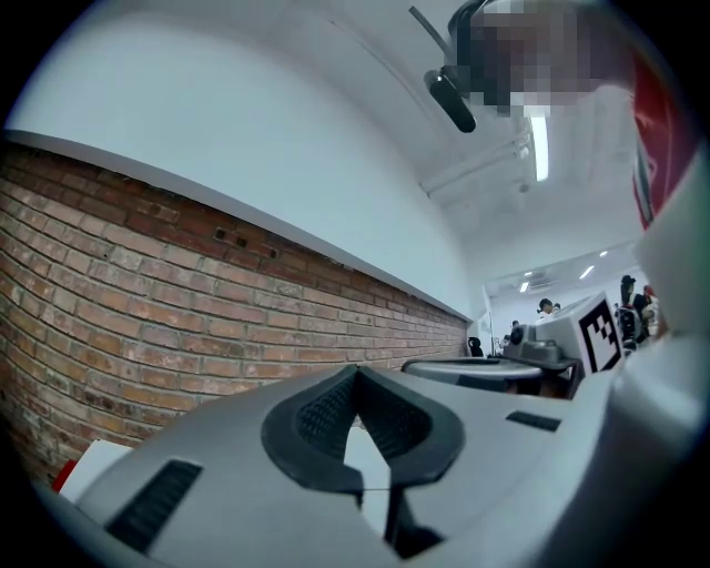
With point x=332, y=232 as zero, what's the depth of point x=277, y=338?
Roughly -3.9in.
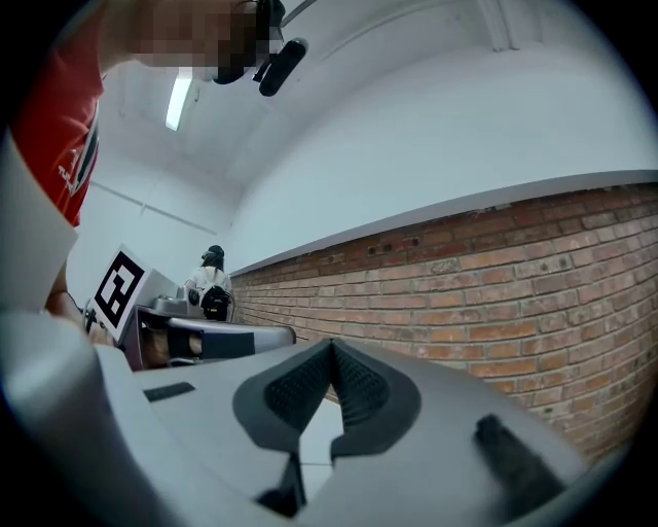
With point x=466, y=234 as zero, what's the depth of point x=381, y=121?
Roughly 10.3in.
